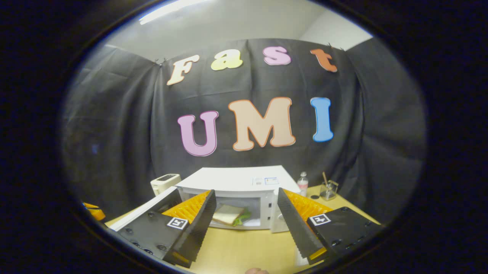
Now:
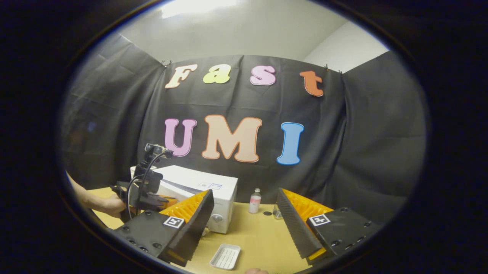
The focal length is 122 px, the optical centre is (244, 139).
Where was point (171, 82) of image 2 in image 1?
[173, 77]
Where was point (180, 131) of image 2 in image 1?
[199, 127]
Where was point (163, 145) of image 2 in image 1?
[182, 147]
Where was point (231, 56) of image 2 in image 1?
[234, 42]
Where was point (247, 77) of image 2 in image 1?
[261, 58]
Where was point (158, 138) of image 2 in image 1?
[173, 141]
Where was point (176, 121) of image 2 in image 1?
[192, 117]
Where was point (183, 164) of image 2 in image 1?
[213, 163]
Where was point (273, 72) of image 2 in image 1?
[285, 52]
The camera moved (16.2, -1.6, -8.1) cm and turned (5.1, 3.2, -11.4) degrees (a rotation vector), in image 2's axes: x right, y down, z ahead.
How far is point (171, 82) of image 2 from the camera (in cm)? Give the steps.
Match in image 1: (173, 77)
Lens distortion: too large to triangulate
Depth ≈ 81.6 cm
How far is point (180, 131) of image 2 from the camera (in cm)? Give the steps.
Match in image 1: (199, 127)
Lens distortion: too large to triangulate
Depth ≈ 78.0 cm
